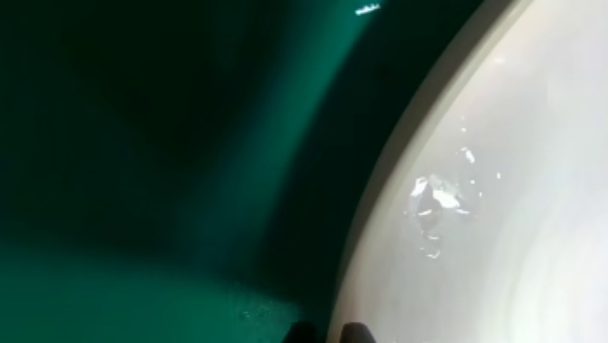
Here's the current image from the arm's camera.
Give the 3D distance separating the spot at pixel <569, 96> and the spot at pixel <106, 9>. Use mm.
approx. 71 mm
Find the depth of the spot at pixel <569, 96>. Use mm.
approx. 87 mm
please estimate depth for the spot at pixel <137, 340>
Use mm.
approx. 107 mm
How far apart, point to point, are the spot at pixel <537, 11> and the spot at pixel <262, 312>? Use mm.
approx. 71 mm
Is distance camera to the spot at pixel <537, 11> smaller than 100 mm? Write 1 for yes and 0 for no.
1
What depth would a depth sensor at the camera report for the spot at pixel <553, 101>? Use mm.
approx. 87 mm
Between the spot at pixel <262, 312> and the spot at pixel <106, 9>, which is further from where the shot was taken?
the spot at pixel <262, 312>
